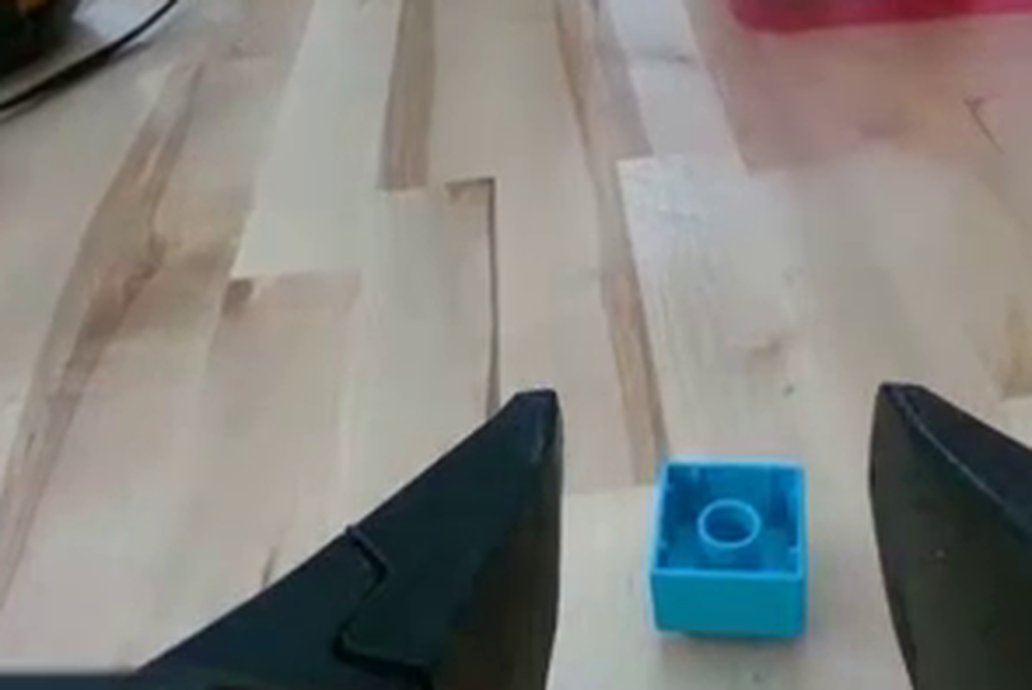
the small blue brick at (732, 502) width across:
3.1 cm.
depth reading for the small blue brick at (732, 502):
24.5 cm.
